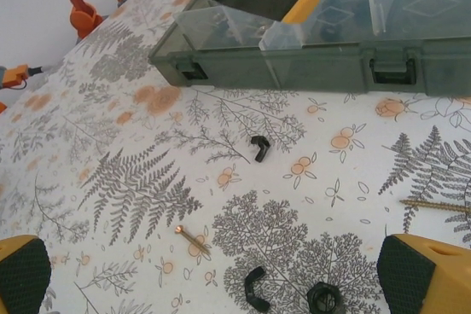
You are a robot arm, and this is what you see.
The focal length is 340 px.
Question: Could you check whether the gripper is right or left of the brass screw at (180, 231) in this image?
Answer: Right.

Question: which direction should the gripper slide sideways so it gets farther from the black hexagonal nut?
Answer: Left.

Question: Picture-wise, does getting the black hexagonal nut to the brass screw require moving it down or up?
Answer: Up.

